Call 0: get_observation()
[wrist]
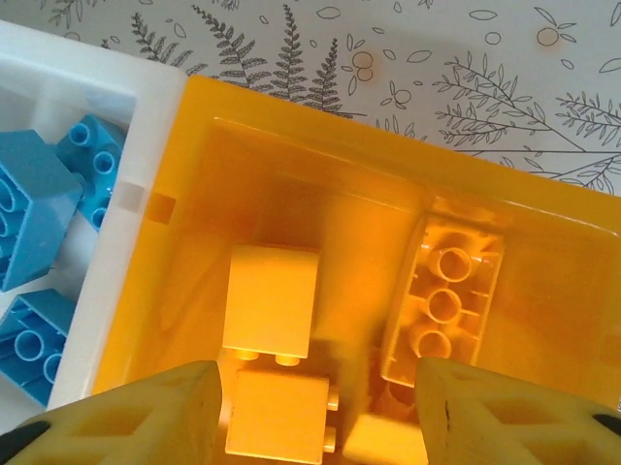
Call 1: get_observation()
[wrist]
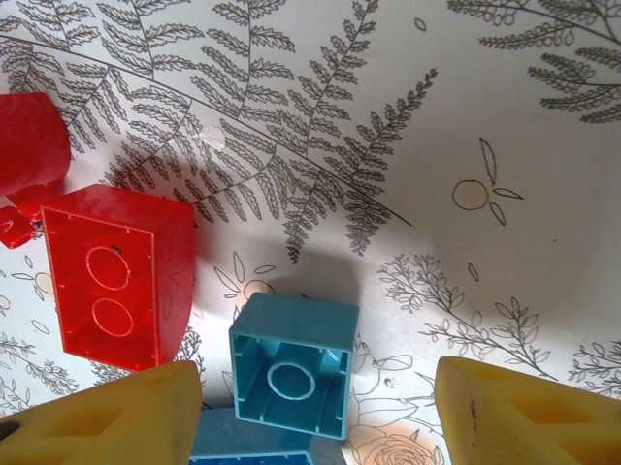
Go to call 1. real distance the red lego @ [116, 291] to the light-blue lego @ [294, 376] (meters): 0.053
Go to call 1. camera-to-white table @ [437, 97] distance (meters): 0.087
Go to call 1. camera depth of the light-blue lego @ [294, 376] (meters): 0.103
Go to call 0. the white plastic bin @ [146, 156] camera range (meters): 0.095
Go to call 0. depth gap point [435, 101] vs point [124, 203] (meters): 0.069
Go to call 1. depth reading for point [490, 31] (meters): 0.080
